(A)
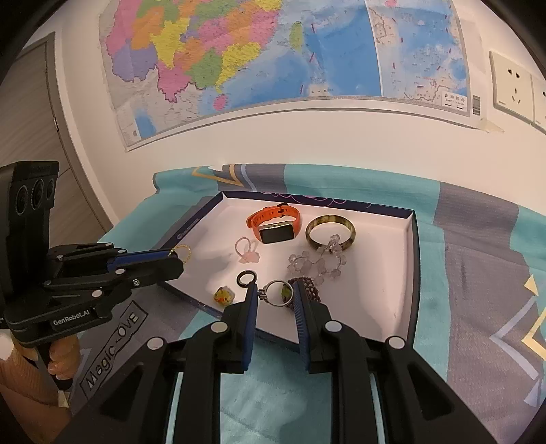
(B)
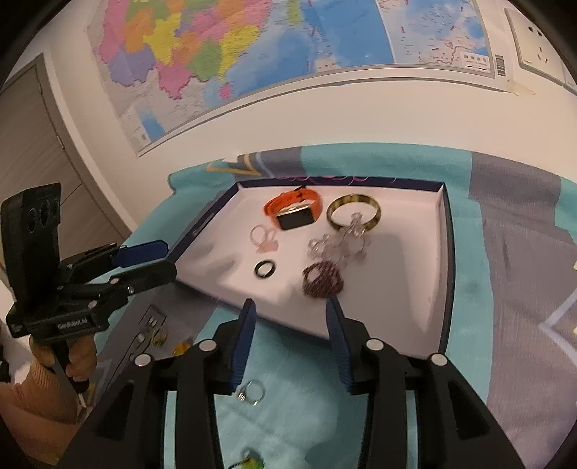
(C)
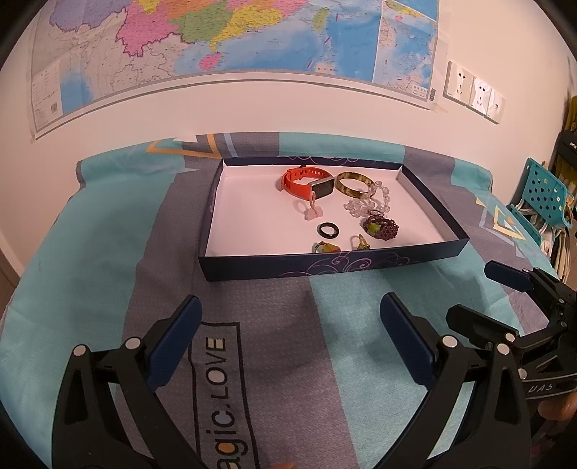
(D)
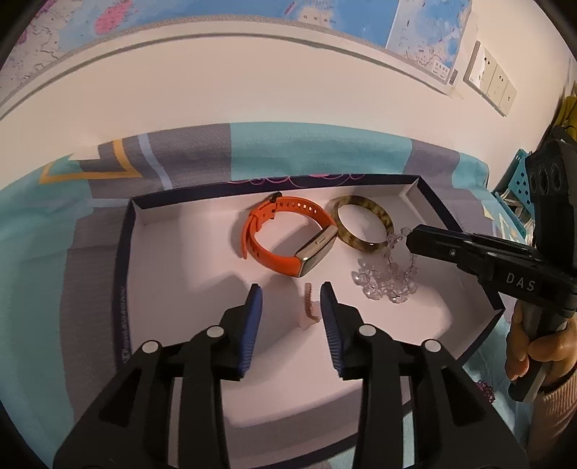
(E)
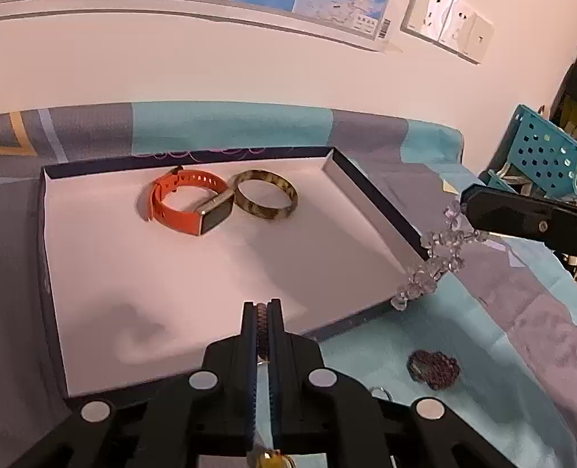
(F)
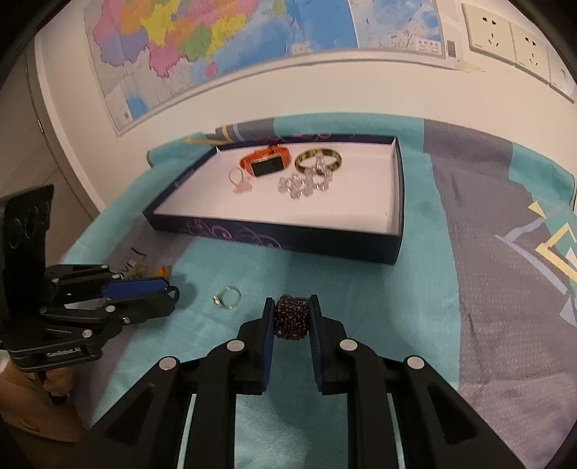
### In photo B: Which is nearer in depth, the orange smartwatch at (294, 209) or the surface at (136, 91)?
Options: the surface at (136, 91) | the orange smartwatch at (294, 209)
the orange smartwatch at (294, 209)

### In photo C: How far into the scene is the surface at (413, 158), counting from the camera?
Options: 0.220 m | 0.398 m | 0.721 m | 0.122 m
0.398 m

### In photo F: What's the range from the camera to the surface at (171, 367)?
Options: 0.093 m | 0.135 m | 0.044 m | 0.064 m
0.064 m

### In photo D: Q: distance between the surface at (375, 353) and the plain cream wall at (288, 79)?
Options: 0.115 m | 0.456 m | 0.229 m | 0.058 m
0.229 m

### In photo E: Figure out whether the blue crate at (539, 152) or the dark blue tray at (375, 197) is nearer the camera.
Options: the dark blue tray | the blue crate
the dark blue tray

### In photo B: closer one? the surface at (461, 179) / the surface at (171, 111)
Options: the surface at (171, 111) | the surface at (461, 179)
the surface at (461, 179)

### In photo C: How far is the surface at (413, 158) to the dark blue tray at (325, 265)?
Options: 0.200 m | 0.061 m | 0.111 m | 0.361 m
0.361 m

